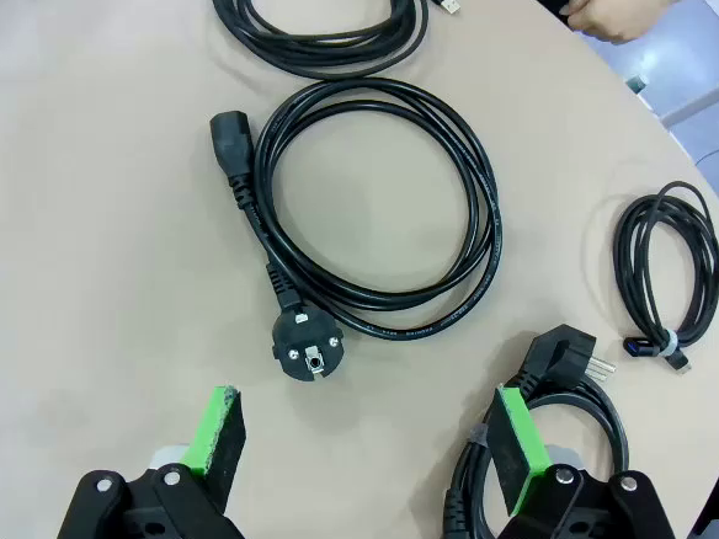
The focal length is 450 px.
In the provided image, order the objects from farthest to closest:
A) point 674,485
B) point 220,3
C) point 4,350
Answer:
point 674,485 > point 220,3 > point 4,350

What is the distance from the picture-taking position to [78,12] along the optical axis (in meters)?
0.250

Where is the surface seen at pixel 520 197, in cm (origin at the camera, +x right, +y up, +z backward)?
(11.0, 5.0, -29.0)

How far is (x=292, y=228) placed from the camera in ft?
0.848

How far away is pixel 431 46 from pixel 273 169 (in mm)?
151

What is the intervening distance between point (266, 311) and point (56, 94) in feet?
0.705

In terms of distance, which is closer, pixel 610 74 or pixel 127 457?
pixel 127 457

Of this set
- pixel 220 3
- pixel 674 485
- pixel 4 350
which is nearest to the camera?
pixel 4 350

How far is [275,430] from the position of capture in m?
0.240

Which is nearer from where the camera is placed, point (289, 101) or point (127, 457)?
point (127, 457)

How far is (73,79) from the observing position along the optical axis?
9.60 inches

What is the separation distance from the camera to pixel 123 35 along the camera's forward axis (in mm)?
255

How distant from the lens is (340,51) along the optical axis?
0.270 metres

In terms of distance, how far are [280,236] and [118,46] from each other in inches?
7.37

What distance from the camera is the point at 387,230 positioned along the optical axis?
0.882ft

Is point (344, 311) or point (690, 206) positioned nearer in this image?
point (344, 311)

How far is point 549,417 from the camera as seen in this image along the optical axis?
0.894ft

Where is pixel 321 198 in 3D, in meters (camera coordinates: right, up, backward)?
(-0.022, 0.042, -0.264)

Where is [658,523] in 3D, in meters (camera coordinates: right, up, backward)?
(0.064, -0.053, -0.068)

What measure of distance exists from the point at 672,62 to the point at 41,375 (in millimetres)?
2423

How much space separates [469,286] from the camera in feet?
0.897

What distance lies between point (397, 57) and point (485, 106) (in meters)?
0.072

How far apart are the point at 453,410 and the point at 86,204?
26.0cm
